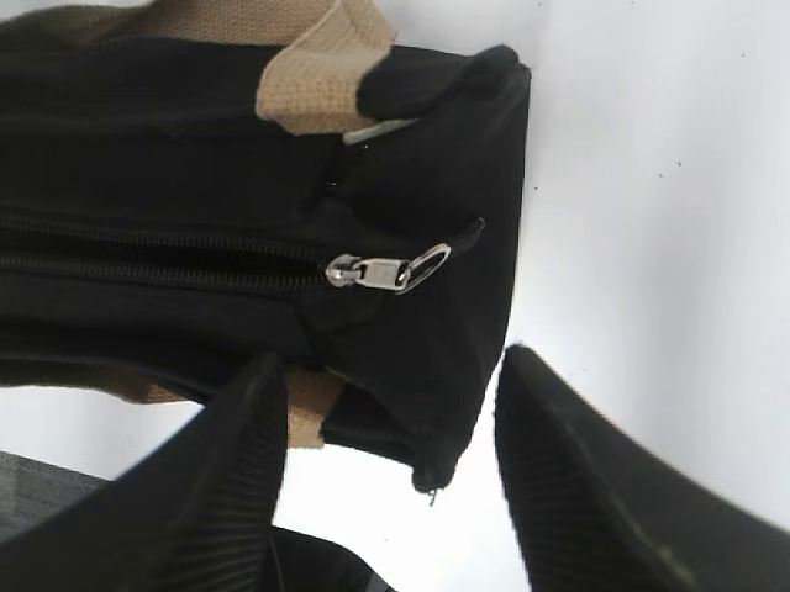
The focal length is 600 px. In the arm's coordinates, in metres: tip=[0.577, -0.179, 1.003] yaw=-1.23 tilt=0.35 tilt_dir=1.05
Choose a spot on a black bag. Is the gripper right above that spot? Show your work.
Black bag: at (185, 239)
Where the gripper would land: (443, 309)
Error right in the picture ≈ -0.059 m
Error up in the picture ≈ 0.028 m
Picture right, in the arm's axes = (cos(yaw), sin(yaw)) = (cos(-1.23), sin(-1.23)) = (0.334, -0.942)
Picture up, in the arm's axes = (-sin(yaw), cos(yaw)) = (0.942, 0.334)
Move = error right × picture right + error up × picture up = -0.059 × (0.334, -0.942) + 0.028 × (0.942, 0.334) = (0.007, 0.065) m
Goal = tip + move = (0.577, -0.179) + (0.007, 0.065) = (0.584, -0.114) m
Distance to move = √(0.007² + 0.065²) = 0.065 m
Lined up (within 0.02 m)? 0.065 ≥ 0.02, so no
